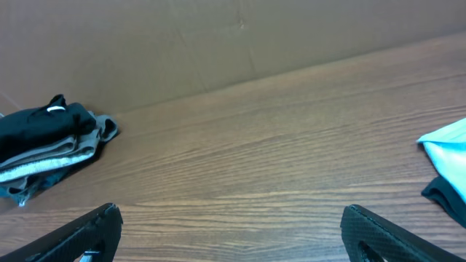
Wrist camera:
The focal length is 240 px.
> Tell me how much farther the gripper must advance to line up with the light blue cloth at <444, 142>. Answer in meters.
0.167 m
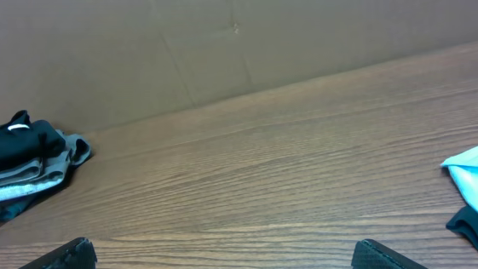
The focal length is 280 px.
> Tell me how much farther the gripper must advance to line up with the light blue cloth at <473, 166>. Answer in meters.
0.167 m
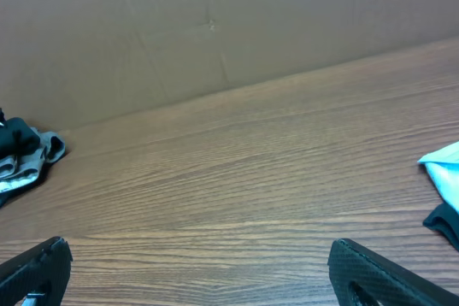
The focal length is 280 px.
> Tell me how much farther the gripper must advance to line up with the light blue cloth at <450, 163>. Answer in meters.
0.169 m
